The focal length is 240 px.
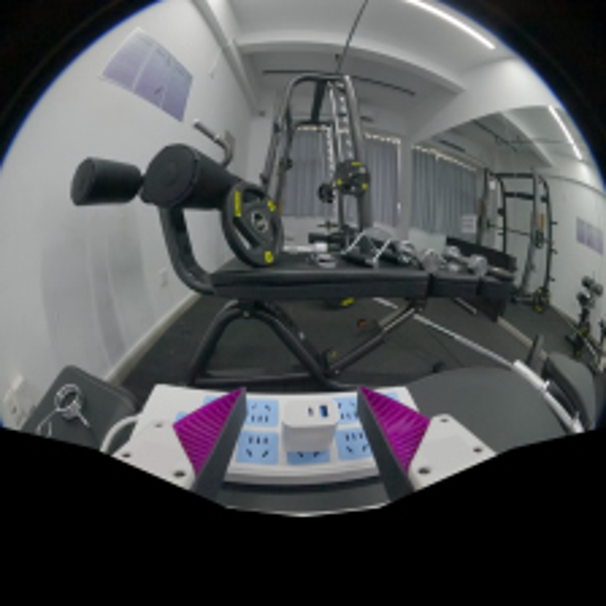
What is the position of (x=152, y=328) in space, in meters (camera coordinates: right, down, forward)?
(-0.935, 0.165, 1.250)

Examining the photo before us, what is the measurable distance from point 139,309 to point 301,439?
131.7cm

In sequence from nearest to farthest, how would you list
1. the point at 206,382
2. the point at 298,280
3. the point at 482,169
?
1. the point at 298,280
2. the point at 206,382
3. the point at 482,169

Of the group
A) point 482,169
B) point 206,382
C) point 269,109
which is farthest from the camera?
point 482,169

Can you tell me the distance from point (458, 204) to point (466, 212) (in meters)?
0.31

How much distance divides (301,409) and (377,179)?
15.365 ft

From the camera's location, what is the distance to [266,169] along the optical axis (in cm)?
175.7

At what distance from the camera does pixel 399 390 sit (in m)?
0.25

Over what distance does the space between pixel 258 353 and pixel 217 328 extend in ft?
1.87

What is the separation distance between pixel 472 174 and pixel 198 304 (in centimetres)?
601.3

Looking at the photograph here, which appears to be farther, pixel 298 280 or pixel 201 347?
pixel 201 347

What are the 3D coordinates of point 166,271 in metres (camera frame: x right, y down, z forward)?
(-0.924, -0.204, 1.399)

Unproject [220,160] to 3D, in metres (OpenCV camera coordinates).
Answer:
(-0.892, -1.520, 2.106)

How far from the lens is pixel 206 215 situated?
205.0 centimetres

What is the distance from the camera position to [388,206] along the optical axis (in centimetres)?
413.0

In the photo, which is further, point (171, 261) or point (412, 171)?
point (412, 171)

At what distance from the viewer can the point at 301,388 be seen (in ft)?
3.06

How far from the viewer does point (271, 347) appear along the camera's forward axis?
1.39 metres

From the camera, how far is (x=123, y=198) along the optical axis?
52.3 centimetres

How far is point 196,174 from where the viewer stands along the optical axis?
14.50 inches

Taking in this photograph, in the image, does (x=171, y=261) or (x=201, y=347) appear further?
(x=201, y=347)

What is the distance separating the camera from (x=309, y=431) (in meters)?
0.16

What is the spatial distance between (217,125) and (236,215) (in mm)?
2064
